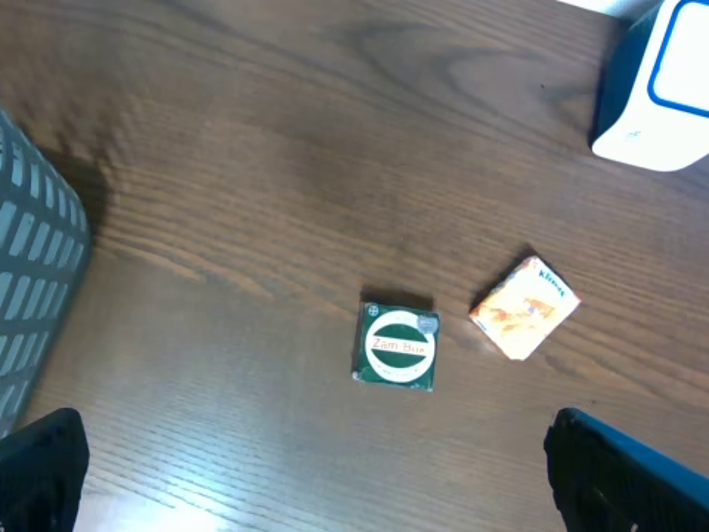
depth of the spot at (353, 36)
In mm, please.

453

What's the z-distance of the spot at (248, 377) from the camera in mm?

392

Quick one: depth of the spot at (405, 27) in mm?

462

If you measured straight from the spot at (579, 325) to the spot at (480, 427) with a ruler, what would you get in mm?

128

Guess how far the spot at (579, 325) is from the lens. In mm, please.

442

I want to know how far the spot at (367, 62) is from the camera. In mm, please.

451

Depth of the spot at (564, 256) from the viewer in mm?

450

